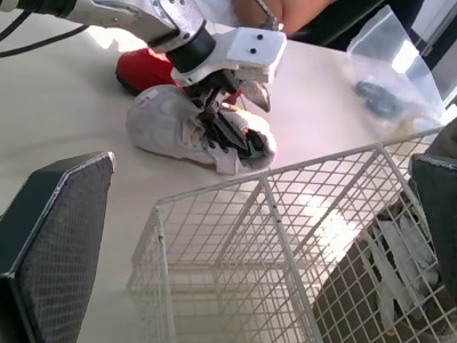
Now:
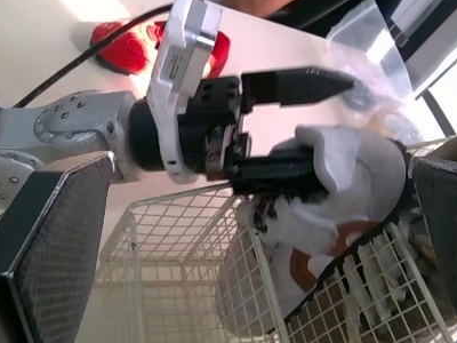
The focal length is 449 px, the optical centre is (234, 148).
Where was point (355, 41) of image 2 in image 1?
[376, 51]
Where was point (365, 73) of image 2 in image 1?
[389, 82]
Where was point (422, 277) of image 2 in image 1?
hidden
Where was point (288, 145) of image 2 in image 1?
moved
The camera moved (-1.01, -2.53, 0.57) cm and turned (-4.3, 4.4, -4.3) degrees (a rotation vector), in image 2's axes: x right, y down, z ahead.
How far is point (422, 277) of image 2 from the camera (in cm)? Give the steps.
Match in image 1: hidden, so can't triangulate
Depth by eye ≈ 25.3 cm
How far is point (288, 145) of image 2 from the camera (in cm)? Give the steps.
Match in image 1: it moved, so can't triangulate
Depth by eye ≈ 25.1 cm
